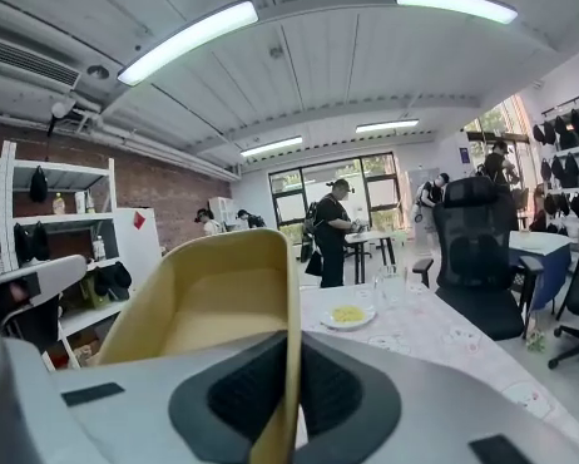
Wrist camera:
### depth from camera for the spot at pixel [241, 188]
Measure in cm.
498.4

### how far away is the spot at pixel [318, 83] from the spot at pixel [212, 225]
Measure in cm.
276.3

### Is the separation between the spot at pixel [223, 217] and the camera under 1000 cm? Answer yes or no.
yes

